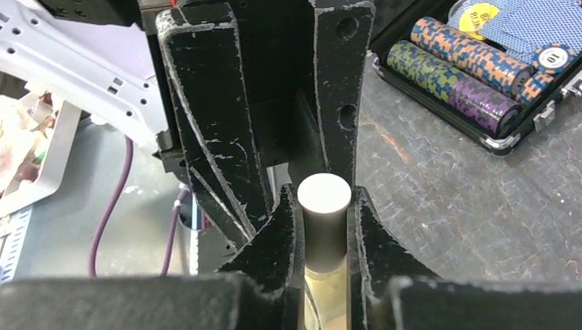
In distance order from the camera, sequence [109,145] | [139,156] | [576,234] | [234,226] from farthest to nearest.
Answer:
1. [109,145]
2. [139,156]
3. [576,234]
4. [234,226]

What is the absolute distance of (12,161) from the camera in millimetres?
789

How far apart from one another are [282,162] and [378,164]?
321mm

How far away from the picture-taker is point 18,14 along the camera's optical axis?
0.40 m

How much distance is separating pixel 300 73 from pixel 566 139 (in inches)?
14.42

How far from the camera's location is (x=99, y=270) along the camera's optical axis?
645mm

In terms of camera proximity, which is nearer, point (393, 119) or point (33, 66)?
point (33, 66)

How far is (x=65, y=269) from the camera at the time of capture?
0.68m

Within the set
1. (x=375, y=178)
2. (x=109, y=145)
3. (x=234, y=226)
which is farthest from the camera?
(x=109, y=145)

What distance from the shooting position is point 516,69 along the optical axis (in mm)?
420

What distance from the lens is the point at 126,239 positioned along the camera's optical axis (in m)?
0.65

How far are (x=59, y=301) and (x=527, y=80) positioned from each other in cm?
48.4

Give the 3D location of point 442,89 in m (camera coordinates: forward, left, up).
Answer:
(0.459, -0.167, 0.083)

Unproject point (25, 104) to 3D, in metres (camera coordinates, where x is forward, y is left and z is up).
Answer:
(0.858, 0.493, 0.115)

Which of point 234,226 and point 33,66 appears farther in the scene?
point 33,66

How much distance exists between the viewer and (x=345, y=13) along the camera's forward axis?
0.431ft

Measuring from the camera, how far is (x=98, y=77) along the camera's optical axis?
43.1 centimetres

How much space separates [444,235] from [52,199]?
66.2 centimetres

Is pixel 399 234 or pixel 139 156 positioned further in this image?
pixel 139 156

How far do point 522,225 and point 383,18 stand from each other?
30.4 cm

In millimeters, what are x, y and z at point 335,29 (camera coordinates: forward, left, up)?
(134, -14, 43)

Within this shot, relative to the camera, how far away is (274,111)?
173mm

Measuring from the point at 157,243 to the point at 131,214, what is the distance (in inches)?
3.31
